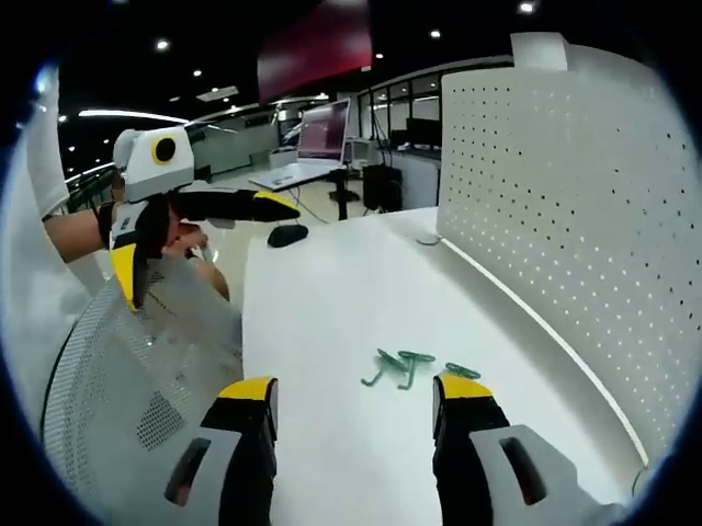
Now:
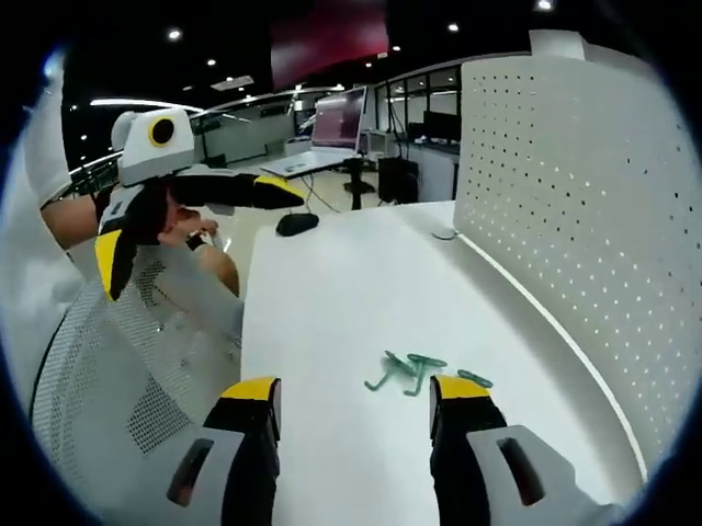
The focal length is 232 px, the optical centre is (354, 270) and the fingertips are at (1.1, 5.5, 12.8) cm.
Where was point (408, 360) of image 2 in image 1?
[399, 357]
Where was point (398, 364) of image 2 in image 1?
[391, 361]
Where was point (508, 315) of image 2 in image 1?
[492, 312]
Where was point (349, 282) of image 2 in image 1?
[340, 289]
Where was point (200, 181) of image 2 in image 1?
[201, 197]
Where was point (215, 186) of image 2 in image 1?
[216, 202]
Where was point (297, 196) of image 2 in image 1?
[294, 209]
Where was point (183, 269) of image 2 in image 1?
[184, 280]
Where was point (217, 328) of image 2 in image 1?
[215, 338]
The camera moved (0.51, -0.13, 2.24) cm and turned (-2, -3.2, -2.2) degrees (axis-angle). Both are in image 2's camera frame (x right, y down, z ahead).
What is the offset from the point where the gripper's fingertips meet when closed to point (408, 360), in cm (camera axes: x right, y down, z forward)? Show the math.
In image 1: (399, 357)
Lens distortion: small
With the camera's turn undone = (399, 357) rotated by (2, 3.2, 2.2) degrees = (409, 351)
Shift in y = 351 - 360 = -9 px, too small to triangulate
Depth: about 23.8 cm
Right of the camera: about 5.9 cm
Down from the camera: about 9.9 cm
From the fingertips = (right, down, depth) - fingertips = (5.9, 9.9, 23.8) - (1.1, 5.5, 12.8) = (4.8, 4.4, 11.0) cm
Would the fingertips close on that exact spot? no
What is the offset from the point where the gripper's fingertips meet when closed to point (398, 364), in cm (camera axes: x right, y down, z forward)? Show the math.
In image 1: (391, 361)
Lens distortion: small
With the camera's turn undone = (391, 361) rotated by (2, 3.2, 2.2) degrees = (400, 354)
Shift in y = 354 - 364 = -10 px
Pixels from centre = 354 - 270 = 84 px
Depth = (focal length * move down - pixels from centre * move ahead) / shift = (232 * (-0.13) - 84 * 2.24) / (-10) = (-30.16 - 188.16) / (-10) = -218.32 / (-10) = 21.8 cm
Right of the camera: about 4.4 cm
Down from the camera: about 9.4 cm
From the fingertips = (right, down, depth) - fingertips = (4.4, 9.4, 21.8) - (1.1, 5.5, 12.8) = (3.3, 3.9, 9.0) cm
Would the fingertips close on that exact spot? no
